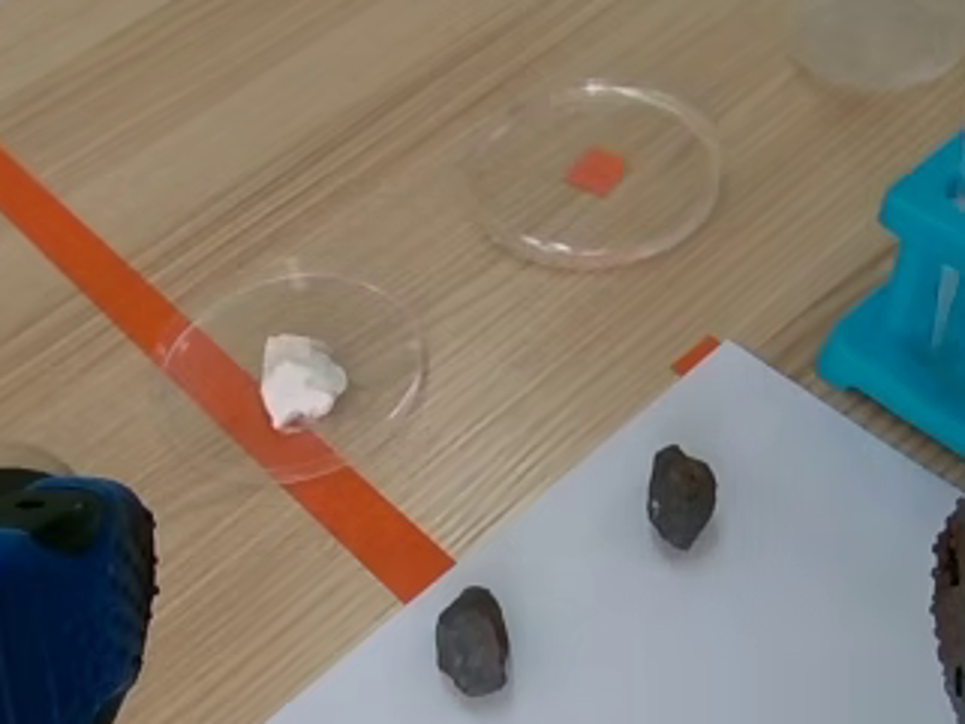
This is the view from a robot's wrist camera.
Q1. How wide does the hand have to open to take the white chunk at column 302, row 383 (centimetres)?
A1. 2.6 cm

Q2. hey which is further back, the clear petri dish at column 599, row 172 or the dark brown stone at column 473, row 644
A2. the clear petri dish

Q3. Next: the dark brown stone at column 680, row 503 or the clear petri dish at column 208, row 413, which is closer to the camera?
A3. the dark brown stone

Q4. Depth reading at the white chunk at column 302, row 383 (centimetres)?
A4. 37.2 cm

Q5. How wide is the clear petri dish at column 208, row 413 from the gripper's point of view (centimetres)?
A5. 9.0 cm

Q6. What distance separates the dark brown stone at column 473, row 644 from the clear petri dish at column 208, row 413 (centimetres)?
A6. 13.5 cm

